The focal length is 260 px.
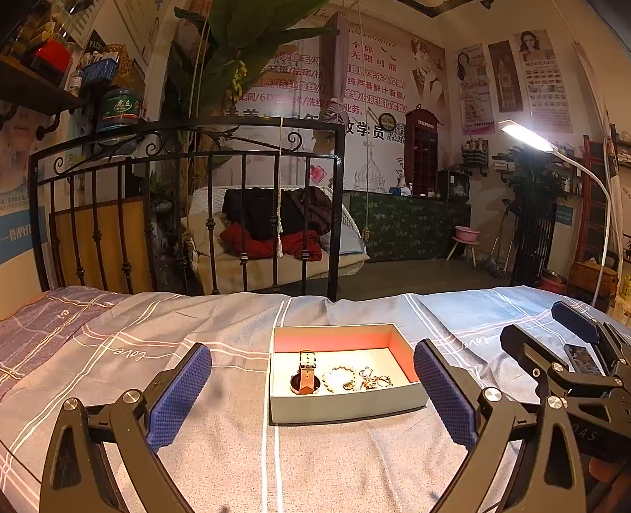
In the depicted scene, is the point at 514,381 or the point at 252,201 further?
the point at 252,201

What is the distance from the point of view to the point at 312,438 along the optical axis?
22.2cm

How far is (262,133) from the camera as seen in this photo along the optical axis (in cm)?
238.0

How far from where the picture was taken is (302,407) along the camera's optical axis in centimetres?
23.8

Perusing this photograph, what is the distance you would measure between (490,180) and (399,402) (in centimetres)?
341.4

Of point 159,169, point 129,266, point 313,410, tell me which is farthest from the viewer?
point 159,169

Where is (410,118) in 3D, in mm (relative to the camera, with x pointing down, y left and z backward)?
(-1802, -1224, -2792)

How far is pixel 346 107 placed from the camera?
2568 millimetres

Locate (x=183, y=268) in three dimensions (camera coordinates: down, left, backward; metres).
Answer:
(0.035, 0.452, -0.792)

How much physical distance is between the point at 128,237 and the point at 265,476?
85.6cm

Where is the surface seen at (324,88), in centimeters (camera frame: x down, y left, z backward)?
(-189.5, -10.2, -241.2)

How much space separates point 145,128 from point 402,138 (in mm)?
3001

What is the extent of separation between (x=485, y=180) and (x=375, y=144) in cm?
155.8

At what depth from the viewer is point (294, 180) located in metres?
2.586

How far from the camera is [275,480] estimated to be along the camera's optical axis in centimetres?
16.3

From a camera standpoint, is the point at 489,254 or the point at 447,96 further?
the point at 447,96

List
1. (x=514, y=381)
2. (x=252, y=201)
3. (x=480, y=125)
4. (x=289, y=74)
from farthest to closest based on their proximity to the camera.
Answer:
1. (x=480, y=125)
2. (x=289, y=74)
3. (x=252, y=201)
4. (x=514, y=381)

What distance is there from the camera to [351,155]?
273.9cm

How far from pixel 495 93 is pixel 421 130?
1.299 m

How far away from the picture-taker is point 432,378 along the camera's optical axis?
8.7cm

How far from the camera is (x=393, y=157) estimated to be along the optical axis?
9.513 feet

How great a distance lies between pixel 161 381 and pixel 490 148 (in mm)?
3677
